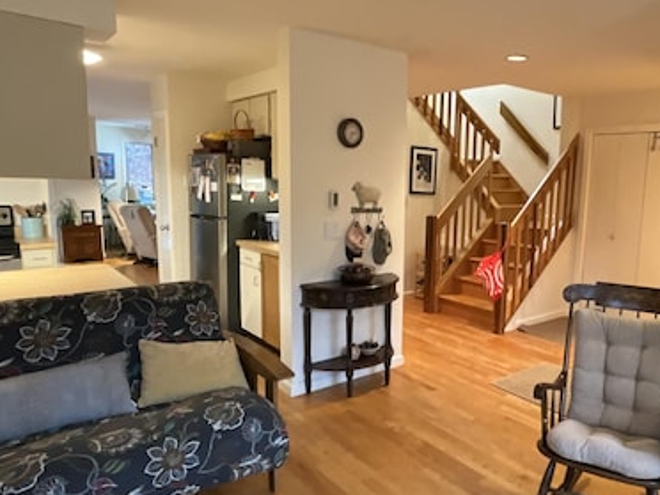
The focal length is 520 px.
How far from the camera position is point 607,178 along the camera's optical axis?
4.92 metres

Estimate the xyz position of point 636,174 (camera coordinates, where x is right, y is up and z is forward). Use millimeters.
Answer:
(3007, 716, 4652)

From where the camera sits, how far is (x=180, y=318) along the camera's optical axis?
9.12ft

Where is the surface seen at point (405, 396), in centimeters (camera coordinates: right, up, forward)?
(54, -104, 353)

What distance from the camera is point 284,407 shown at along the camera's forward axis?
3.49 meters

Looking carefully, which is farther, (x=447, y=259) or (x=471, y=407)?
(x=447, y=259)

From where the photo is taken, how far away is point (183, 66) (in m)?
4.87

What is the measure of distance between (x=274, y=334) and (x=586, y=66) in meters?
3.19

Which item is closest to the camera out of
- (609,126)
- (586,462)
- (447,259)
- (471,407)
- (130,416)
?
(586,462)

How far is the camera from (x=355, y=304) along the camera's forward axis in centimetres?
346

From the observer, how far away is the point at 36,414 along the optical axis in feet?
7.49

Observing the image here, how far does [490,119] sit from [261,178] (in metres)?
3.62

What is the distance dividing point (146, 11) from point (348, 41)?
1.20 meters

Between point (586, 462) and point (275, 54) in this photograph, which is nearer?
point (586, 462)

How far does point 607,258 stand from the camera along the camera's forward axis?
500 centimetres

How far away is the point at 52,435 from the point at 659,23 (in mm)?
3545

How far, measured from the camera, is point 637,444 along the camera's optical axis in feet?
6.18

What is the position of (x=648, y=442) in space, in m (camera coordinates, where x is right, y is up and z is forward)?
(1.30, -0.80, 1.91)

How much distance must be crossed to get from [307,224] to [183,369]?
133 centimetres

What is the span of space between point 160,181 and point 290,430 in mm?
3250

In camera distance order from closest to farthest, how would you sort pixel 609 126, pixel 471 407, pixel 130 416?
1. pixel 130 416
2. pixel 471 407
3. pixel 609 126

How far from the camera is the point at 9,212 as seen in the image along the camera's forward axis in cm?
550

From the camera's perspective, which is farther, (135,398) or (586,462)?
(135,398)
